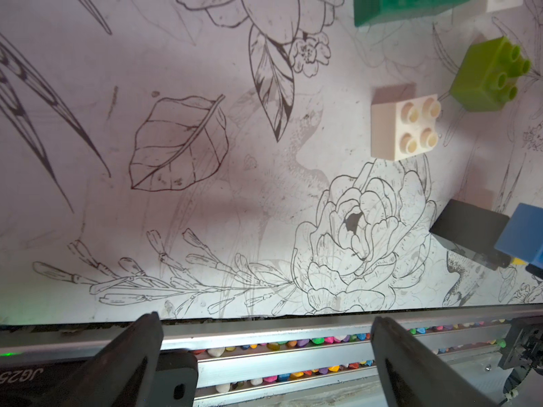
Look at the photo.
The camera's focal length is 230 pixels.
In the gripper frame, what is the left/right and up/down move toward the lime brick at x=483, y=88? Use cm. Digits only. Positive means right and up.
(+14, +8)
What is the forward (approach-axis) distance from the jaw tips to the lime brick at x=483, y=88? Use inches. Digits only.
4
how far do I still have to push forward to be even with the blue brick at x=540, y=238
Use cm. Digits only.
5
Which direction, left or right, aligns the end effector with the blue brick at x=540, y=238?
right
